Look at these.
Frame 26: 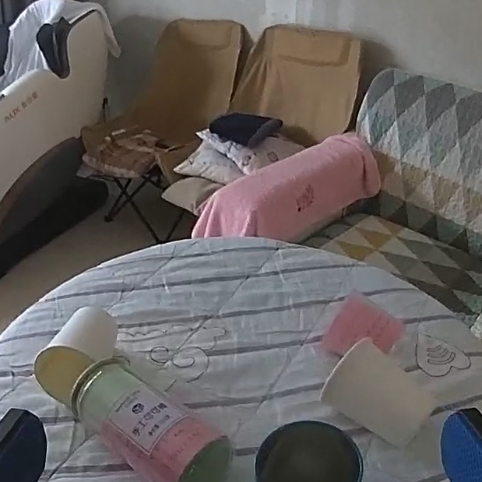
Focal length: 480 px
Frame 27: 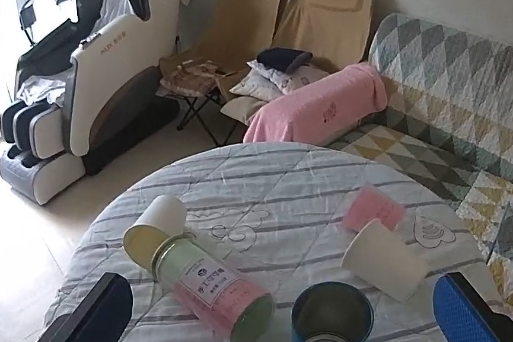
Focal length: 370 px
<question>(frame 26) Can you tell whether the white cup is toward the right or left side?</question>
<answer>right</answer>
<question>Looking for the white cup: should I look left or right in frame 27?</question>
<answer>right</answer>
